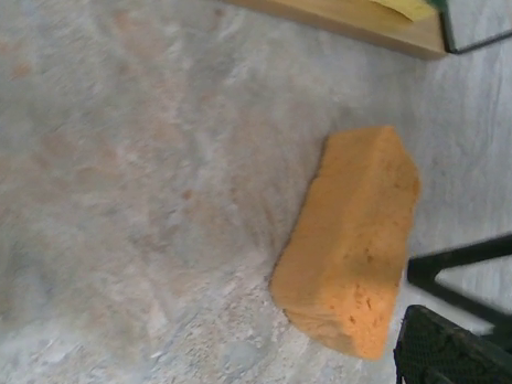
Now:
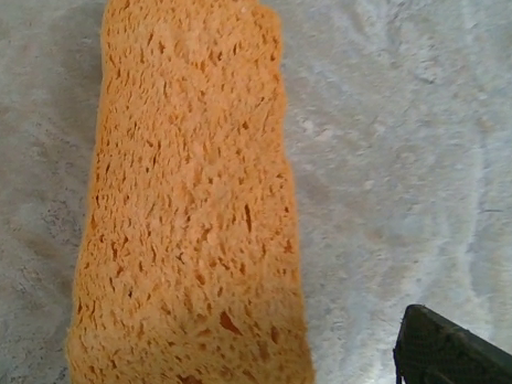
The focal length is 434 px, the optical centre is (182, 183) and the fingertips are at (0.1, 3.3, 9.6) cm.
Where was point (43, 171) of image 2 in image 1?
[283, 177]
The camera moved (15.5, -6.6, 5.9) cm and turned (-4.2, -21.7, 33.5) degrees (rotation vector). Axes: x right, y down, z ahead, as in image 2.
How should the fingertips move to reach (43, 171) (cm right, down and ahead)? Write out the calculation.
Match in image 1: (283, 177)
Lens distortion: small
Corrected for the turn = (283, 177) rotated by (4.2, 21.7, -33.5) degrees = (439, 25)
Disparity in x = 439 - 43 = 396 px
Pixels from centre = 439 - 182 = 257 px
Depth = (focal length * move right - pixels from centre * move ahead) / disparity = (434 * 15.5 - 257 * 5.9) / 396 = (6727 - 1516.3) / 396 = 5210.7 / 396 = 13.2 cm
Right of the camera = (x - centre x) * depth / focal length = (43 - 182) * 13.2 / 434 = -4.2 cm
Down from the camera = (y - centre y) * depth / focal length = (171 - 183) * 13.2 / 434 = -0.4 cm
From the fingertips = (right, down, depth) - fingertips = (-4.2, -0.4, 13.2) - (0.1, 3.3, 9.6) = (-4.3, -3.7, 3.6) cm
Between the fingers? no
